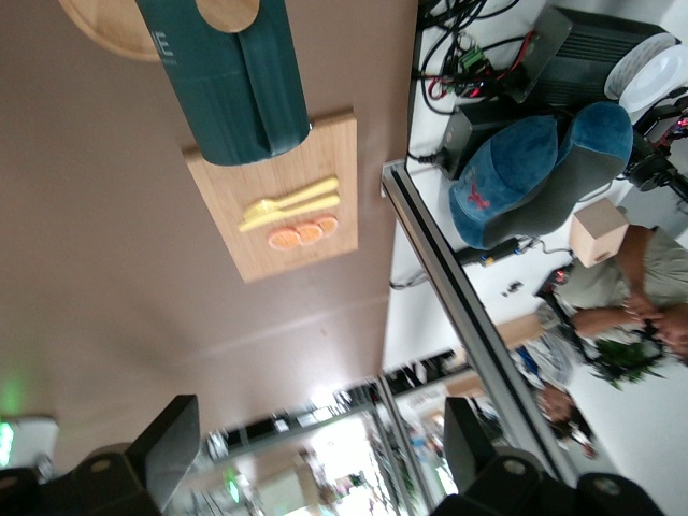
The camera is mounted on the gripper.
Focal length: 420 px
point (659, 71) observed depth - 0.619 m
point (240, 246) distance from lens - 0.730 m
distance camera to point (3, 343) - 0.750 m
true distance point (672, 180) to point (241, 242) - 0.840 m
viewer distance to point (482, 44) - 0.579 m
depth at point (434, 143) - 0.713 m
